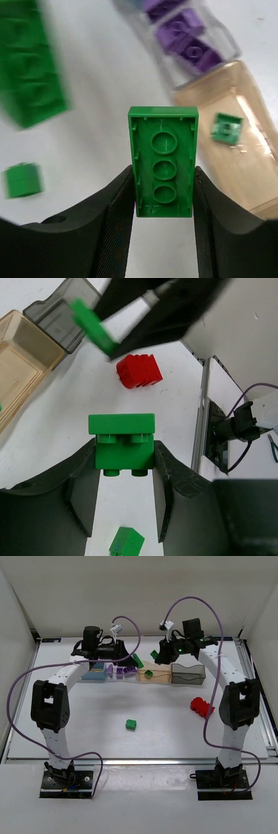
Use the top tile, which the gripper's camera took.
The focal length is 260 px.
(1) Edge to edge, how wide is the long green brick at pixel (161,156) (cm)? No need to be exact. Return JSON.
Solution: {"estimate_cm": 3}
